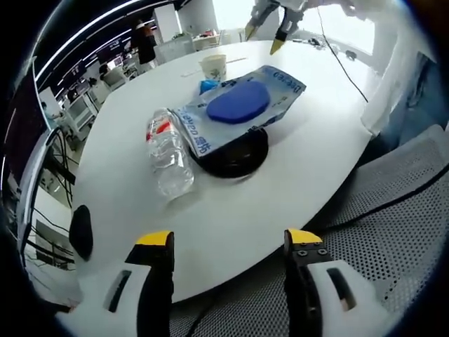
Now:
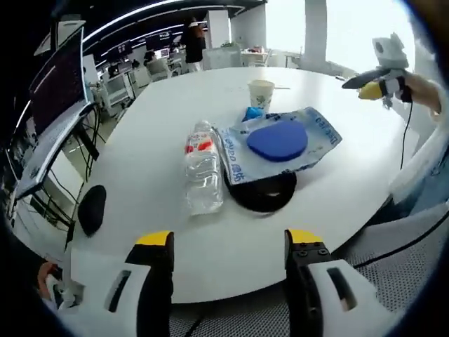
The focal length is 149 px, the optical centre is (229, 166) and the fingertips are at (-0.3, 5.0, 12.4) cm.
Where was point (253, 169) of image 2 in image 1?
[218, 136]
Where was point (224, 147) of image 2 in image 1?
[182, 123]
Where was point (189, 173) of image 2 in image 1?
[156, 161]
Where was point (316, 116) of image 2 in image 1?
[273, 72]
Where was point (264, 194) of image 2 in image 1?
[237, 160]
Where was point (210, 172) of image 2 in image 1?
[173, 150]
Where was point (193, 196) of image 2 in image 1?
[163, 180]
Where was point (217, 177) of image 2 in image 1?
[182, 155]
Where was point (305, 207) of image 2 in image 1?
[284, 161]
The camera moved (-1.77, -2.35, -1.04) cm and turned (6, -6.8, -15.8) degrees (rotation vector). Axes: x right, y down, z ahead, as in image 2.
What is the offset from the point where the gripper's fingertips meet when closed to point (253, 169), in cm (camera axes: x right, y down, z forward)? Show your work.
Same point in image 1: (218, 136)
Lens distortion: small
Without the rotation = (218, 136) rotated by (-6, 6.8, 15.8) degrees = (242, 152)
Shift in y = 152 - 169 = -17 px
Pixels from centre = 152 - 166 = -14 px
Depth = (focal length · move down - pixels from centre · move ahead) / shift = (149 · (-2.35) - (-14) · (-1.04)) / (-17) = (-350.15 - 14.56) / (-17) = -364.71 / (-17) = 21.5 cm
Right of the camera = (x - centre x) · depth / focal length = (253 - 229) · 21.5 / 149 = 3.5 cm
Down from the camera = (y - centre y) · depth / focal length = (169 - 166) · 21.5 / 149 = 0.4 cm
From the fingertips = (right, down, depth) - fingertips = (3.5, 0.4, 21.5) - (-0.3, 5.0, 12.4) = (3.8, -4.6, 9.1) cm
Between the fingers? no
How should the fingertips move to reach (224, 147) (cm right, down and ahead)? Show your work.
Same point in image 1: (182, 123)
Lens distortion: too large to triangulate
Depth ≈ 21.9 cm
Right of the camera = (x - centre x) · depth / focal length = (224 - 229) · 21.9 / 149 = -0.7 cm
Down from the camera = (y - centre y) · depth / focal length = (147 - 166) · 21.9 / 149 = -2.8 cm
From the fingertips = (right, down, depth) - fingertips = (-0.7, -2.8, 21.9) - (-0.3, 5.0, 12.4) = (-0.4, -7.8, 9.5) cm
Between the fingers? no
